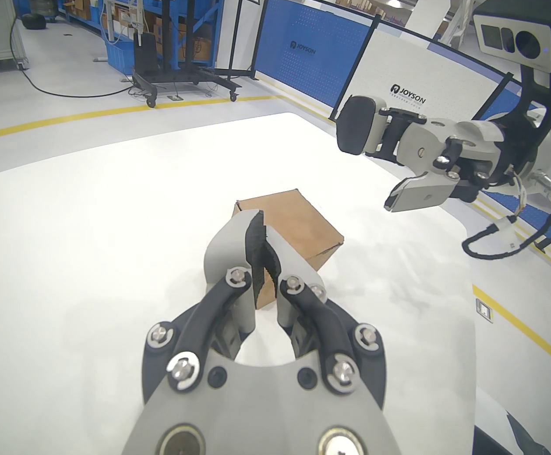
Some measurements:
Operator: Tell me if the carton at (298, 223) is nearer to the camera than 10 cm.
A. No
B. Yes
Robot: A.
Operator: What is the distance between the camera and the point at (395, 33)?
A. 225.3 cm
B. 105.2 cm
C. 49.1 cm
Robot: A.
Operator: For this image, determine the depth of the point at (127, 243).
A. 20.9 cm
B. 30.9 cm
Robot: A.
